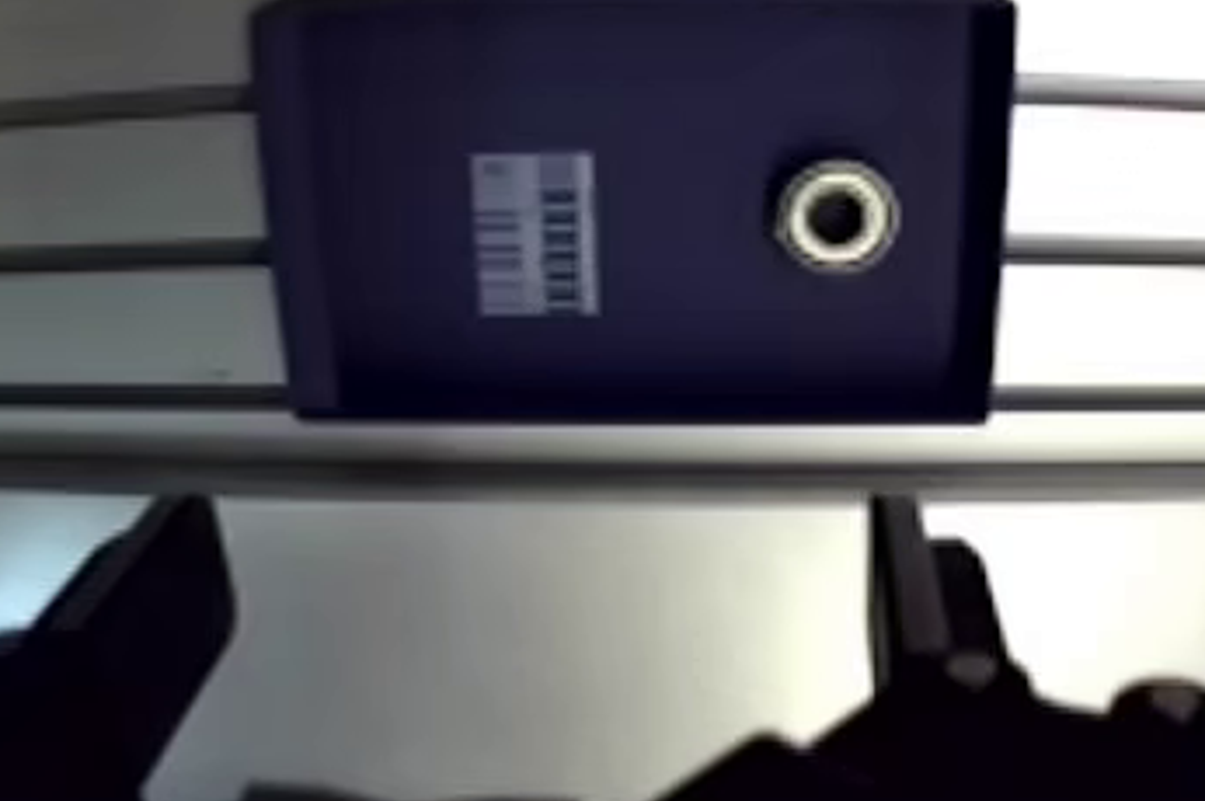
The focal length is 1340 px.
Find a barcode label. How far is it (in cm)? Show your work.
Location: (534, 186)
Endpoints: (532, 156), (537, 316)
Apparent size = √((537 - 532)² + (316 - 156)²) = 160 px
Actual size ≈ 4.9 cm
Depth = focal length × actual size / apparent size = 1340 × 4.9 / 160 = 41.0 cm
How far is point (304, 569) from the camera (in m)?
0.431
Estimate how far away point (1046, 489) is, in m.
0.427
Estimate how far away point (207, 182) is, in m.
0.386
